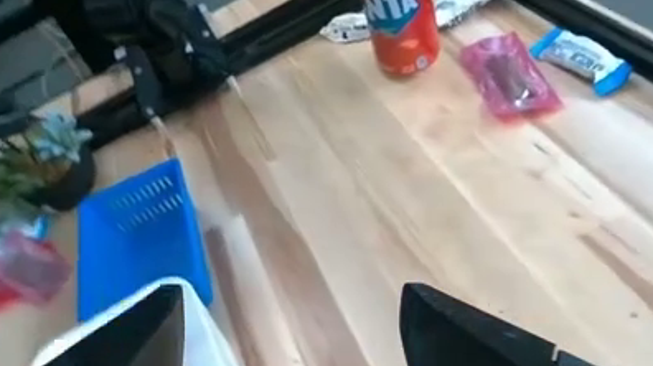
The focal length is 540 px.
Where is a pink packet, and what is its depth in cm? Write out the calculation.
Position in the image: (520, 96)
Opposite edges: (484, 96), (533, 63)
Span in pixels = √((533 − 484)² + (96 − 63)²) = 59 px
Real span ≈ 5.4 cm
Depth = focal length × real span ÷ span in pixels = 540 × 5.4 ÷ 59 = 49.4 cm
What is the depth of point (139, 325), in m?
0.084
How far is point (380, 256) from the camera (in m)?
0.442
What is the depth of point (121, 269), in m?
0.527
